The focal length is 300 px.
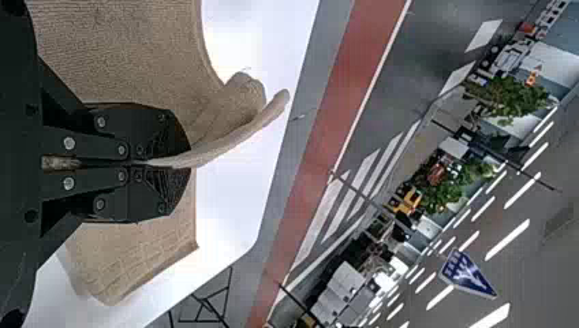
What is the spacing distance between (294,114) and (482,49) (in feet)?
23.021

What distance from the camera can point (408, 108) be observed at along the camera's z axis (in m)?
4.902

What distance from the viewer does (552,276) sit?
361.4cm

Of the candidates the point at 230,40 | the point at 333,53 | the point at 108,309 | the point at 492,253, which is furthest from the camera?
the point at 492,253

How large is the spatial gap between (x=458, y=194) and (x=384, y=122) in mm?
8062

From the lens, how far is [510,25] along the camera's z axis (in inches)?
309.03

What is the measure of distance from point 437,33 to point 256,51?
4.139 m

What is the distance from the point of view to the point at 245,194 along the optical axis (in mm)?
588

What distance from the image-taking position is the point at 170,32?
0.274m

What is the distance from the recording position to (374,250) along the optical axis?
9586 millimetres

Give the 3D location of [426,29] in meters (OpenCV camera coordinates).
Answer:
(1.552, -1.511, 3.324)

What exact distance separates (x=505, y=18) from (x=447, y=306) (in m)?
6.670

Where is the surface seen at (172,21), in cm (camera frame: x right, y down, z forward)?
(-10.7, -13.0, 27.0)

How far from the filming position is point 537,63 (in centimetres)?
1207.9

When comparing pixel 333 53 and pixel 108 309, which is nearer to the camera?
pixel 108 309

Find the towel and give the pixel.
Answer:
(129,47)

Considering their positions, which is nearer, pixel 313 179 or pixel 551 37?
pixel 313 179

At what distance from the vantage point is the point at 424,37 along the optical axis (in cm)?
341.0
